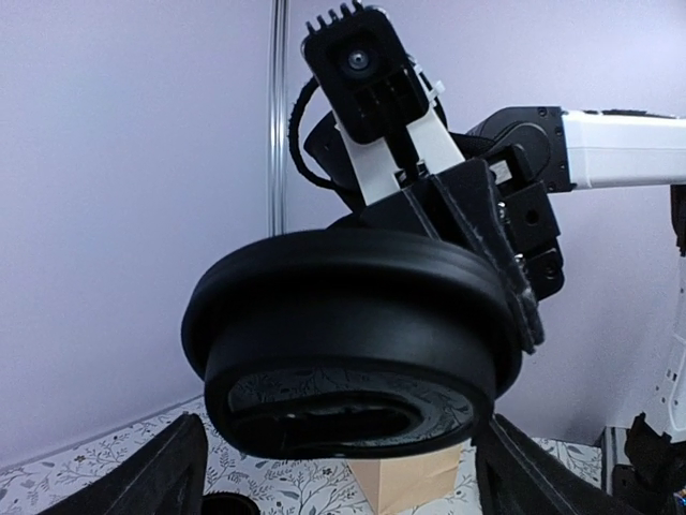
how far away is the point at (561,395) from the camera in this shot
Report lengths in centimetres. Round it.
Looks like 53 cm.
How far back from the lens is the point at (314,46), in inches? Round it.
5 in, roughly.
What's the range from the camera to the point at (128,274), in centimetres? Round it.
The depth is 56 cm.
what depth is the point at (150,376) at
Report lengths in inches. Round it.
It's about 24 in away.
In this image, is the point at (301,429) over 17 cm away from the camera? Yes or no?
no
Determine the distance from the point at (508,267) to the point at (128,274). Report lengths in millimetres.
Roughly 630 mm.
